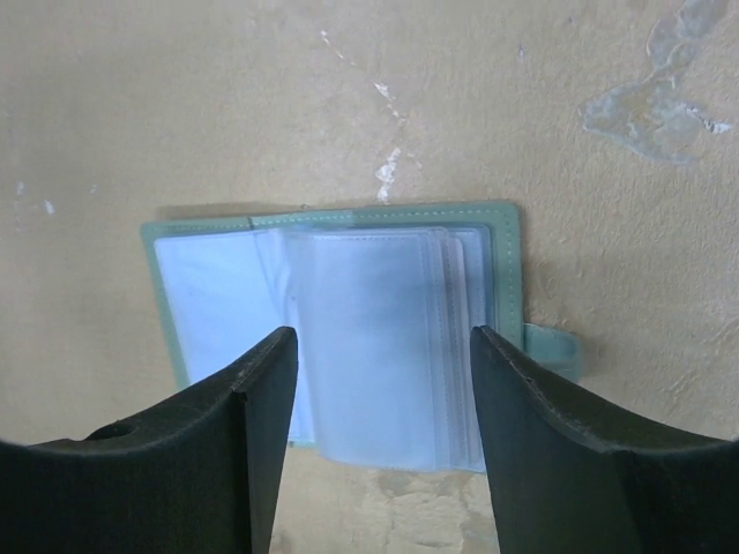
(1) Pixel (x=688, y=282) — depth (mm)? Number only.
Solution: 144
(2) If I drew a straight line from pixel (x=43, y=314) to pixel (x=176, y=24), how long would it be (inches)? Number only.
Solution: 7.4
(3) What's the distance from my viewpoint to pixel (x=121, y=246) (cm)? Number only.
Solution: 24.4
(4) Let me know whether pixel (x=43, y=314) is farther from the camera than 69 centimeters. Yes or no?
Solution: no
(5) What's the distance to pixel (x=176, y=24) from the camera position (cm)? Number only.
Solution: 19.5
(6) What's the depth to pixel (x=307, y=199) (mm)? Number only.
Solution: 193
